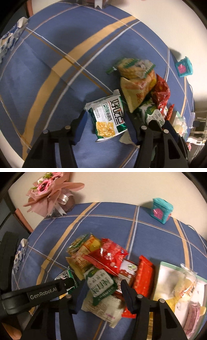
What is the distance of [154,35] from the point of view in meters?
0.236

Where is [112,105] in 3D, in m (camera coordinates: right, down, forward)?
(0.012, 0.021, 0.118)

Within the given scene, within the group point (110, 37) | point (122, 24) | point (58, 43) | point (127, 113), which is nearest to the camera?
point (127, 113)

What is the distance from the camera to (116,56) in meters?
0.161

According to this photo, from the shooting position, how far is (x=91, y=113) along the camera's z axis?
4.54 inches

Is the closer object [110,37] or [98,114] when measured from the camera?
[98,114]

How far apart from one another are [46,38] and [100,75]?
16.9 centimetres

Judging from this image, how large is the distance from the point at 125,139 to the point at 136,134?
0.087 metres

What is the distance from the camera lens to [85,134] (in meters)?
0.122

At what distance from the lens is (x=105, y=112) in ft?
0.376

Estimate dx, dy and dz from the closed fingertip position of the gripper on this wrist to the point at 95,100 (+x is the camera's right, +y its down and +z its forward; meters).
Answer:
(-0.015, -0.019, 0.005)

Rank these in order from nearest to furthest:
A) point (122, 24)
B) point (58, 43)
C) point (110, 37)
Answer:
point (58, 43), point (110, 37), point (122, 24)

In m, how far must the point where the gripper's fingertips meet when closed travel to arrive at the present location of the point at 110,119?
0.021

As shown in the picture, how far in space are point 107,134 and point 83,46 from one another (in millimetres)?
172

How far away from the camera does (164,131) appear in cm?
6.1

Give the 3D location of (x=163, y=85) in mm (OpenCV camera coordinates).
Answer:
(123, -11, 132)

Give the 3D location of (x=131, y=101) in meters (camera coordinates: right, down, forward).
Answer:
(0.047, 0.019, 0.132)

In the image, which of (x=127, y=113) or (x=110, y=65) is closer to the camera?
(x=127, y=113)

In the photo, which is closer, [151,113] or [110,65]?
[151,113]

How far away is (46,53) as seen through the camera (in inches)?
4.73

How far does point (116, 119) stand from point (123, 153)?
101 millimetres

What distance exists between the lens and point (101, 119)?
0.112 metres

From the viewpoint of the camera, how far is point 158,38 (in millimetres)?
247

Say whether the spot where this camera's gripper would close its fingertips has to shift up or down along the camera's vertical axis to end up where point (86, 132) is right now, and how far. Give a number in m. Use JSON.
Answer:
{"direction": "down", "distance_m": 0.038}

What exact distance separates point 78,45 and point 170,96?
0.303 metres

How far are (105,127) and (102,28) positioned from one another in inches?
9.01

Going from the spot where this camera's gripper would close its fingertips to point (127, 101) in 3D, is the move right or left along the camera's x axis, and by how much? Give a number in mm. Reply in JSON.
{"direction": "right", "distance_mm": 39}
